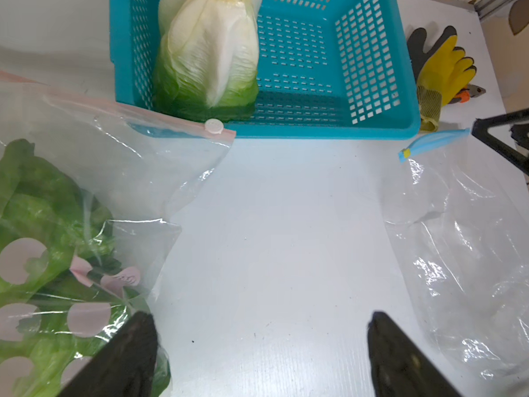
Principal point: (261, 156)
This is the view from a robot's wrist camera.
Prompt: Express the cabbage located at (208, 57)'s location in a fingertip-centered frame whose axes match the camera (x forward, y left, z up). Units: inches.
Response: (6.5, 1.8, 5.3)

